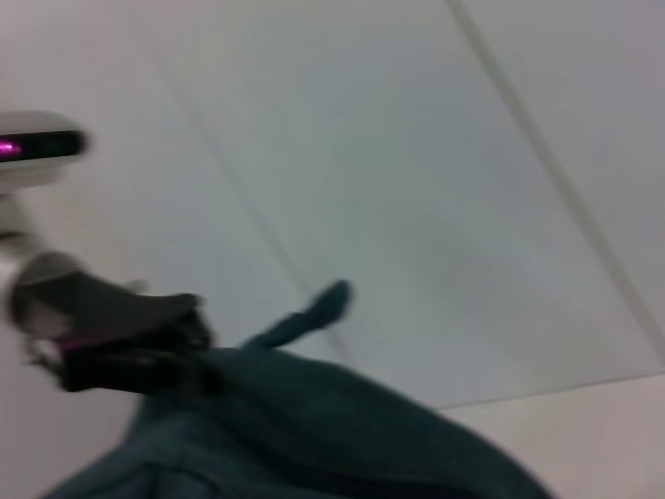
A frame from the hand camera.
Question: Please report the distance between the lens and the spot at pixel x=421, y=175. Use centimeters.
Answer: 55.0cm

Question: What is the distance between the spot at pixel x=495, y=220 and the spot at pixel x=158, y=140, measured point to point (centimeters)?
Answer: 47.1cm

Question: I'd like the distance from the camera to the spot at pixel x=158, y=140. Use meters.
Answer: 0.805m

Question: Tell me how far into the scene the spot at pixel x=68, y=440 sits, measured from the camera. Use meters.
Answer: 1.266m

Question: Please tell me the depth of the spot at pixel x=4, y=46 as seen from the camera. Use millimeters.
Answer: 999mm

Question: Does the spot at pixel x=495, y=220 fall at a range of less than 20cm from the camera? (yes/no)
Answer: No

